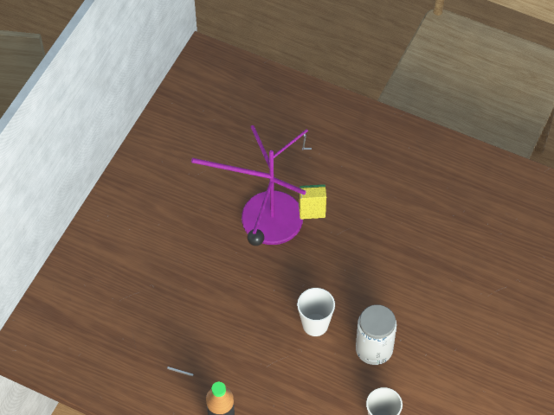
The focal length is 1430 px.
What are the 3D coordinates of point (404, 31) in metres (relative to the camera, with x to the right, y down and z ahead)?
(0.411, -0.567, 4.604)

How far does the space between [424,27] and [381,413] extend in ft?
4.167

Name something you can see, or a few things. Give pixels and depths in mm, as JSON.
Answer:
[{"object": "bottle", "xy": [220, 400], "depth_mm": 3096}, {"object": "jar", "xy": [376, 335], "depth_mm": 3180}]

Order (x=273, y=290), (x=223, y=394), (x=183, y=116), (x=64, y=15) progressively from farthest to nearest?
1. (x=64, y=15)
2. (x=183, y=116)
3. (x=273, y=290)
4. (x=223, y=394)

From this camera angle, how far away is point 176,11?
3.630m

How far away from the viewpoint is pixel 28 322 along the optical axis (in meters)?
3.365

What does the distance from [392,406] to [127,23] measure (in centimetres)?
108.1

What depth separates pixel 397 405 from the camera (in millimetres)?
3176

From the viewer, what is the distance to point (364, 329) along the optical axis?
3.187 metres

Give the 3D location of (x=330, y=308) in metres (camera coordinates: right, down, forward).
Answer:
(0.123, 0.233, 3.308)

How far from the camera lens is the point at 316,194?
3344 mm

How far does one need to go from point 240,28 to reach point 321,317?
1520mm

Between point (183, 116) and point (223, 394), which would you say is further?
point (183, 116)

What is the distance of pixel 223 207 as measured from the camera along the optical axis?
3528 mm

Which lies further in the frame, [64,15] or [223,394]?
[64,15]

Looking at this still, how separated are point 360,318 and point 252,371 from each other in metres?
0.292

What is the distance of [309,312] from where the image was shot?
3.359m

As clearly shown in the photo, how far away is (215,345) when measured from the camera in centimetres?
333.2
